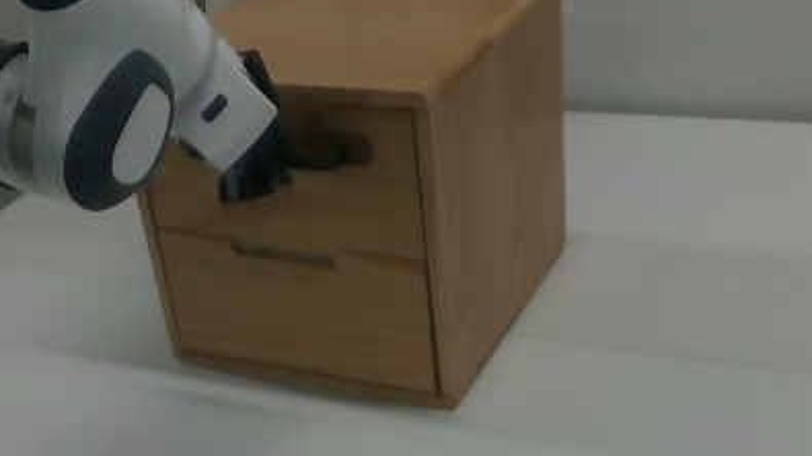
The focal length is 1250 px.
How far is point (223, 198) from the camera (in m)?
1.039
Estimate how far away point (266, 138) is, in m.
1.114
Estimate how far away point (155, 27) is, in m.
0.843
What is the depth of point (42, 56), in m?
0.814
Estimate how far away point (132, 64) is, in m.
0.832
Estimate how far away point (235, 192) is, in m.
1.030
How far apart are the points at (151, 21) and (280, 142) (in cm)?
29.6
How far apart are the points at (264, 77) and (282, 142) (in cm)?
6.9
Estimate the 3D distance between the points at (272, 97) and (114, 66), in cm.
28.0
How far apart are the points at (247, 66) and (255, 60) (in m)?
0.009
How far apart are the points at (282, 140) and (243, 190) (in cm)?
11.0
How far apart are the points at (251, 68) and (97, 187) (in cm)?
27.0
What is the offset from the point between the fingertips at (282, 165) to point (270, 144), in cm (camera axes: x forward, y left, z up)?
-0.6, 1.1, 1.8
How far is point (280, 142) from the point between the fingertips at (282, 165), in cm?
2.2
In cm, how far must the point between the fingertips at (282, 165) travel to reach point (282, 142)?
2.2
